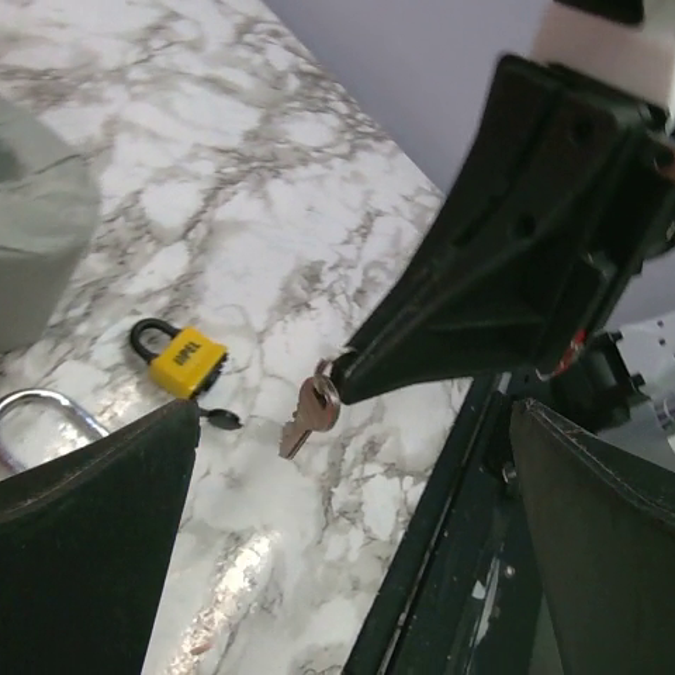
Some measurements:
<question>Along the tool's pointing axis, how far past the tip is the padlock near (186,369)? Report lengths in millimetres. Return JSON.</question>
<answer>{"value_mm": 148}</answer>
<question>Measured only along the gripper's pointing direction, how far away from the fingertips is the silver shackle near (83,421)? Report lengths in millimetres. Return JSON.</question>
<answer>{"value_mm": 101}</answer>
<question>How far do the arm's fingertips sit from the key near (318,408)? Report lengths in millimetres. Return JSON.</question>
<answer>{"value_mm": 37}</answer>
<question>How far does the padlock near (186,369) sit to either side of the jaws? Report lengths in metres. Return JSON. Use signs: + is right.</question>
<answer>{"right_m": -0.124}</answer>
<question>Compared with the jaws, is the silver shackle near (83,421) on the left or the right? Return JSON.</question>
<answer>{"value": "left"}</answer>
